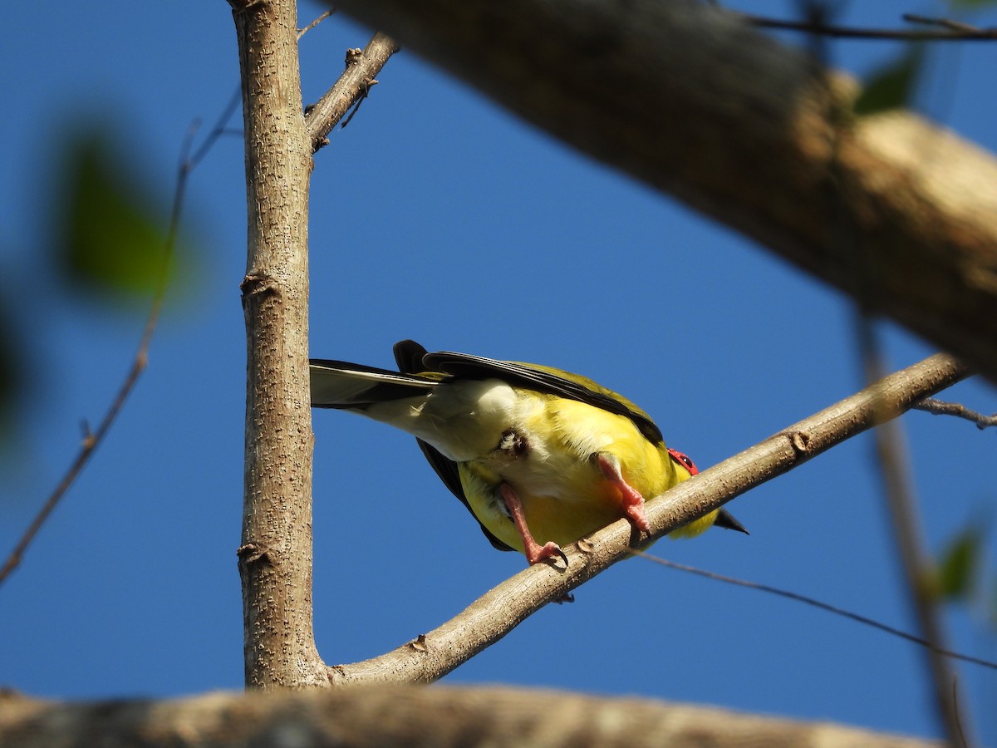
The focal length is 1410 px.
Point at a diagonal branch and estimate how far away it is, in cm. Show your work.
Location: (658, 514)
Opposite edges: (334, 683), (952, 359)
Apparent size = √((952 - 334)² + (683 - 359)²) = 698 px
Real size ≈ 33.3 cm
Distance = focal length × real size / apparent size = 1410 × 33.3 / 698 = 67.3 cm
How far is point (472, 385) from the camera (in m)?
0.815
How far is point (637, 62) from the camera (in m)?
0.410
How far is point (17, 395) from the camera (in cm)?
36.1
